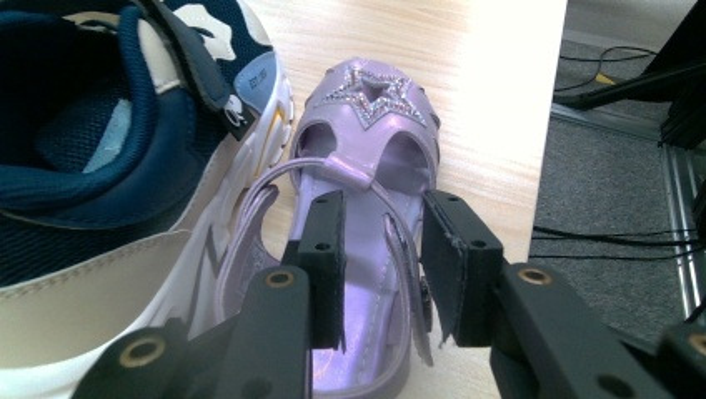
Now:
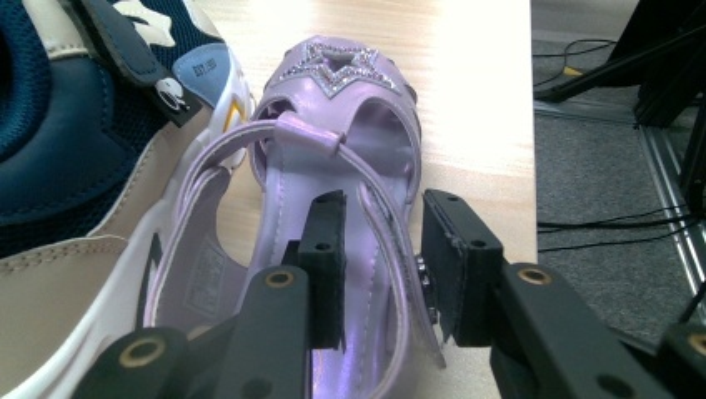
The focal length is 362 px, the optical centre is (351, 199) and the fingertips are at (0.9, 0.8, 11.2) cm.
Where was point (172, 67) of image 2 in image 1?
[233, 82]
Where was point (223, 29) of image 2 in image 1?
[270, 25]
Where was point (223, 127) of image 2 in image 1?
[267, 131]
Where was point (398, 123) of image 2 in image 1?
[420, 152]
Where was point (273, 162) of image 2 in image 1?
[307, 169]
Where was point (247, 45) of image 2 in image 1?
[289, 44]
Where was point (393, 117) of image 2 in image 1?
[416, 146]
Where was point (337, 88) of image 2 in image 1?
[372, 120]
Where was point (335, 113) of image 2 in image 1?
[368, 146]
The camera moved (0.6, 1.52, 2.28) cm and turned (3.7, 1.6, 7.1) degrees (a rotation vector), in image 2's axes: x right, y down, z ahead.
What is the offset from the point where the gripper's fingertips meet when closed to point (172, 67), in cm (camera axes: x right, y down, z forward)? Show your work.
Same point in image 1: (233, 82)
Lens distortion: small
With the camera's turn undone = (233, 82) rotated by (-3.7, -1.6, -7.1) degrees = (212, 122)
Shift in y = 122 - 67 = 55 px
Pixels from centre = 122 - 199 = -77 px
Depth = (focal length · move down - pixels from centre · move ahead) / shift = (362 · 1.52 - (-77) · 2.28) / 55 = (550.24 - (-175.56)) / 55 = 725.8 / 55 = 13.2 cm
Right of the camera = (x - centre x) · depth / focal length = (172 - 351) · 13.2 / 362 = -6.5 cm
Down from the camera = (y - centre y) · depth / focal length = (67 - 199) · 13.2 / 362 = -4.8 cm
Offset = (right, down, depth) - fingertips = (-6.5, -4.8, 13.2) - (0.9, 0.8, 11.2) = (-7.4, -5.6, 2.0) cm
Between the fingers? no
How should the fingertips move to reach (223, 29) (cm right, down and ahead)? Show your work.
Same point in image 1: (270, 25)
Lens distortion: small
With the camera's turn undone = (270, 25) rotated by (-3.7, -1.6, -7.1) degrees = (243, 63)
Shift in y = 63 - 29 = 34 px
Pixels from centre = 63 - 199 = -136 px
Depth = (focal length · move down - pixels from centre · move ahead) / shift = (362 · 1.52 - (-136) · 2.28) / 34 = (550.24 - (-310.08)) / 34 = 860.32 / 34 = 25.3 cm
Right of the camera ≈ -9.0 cm
Down from the camera ≈ -12.1 cm
Offset = (right, down, depth) - fingertips = (-9.0, -12.1, 25.3) - (0.9, 0.8, 11.2) = (-9.9, -12.9, 14.1) cm
Between the fingers? no
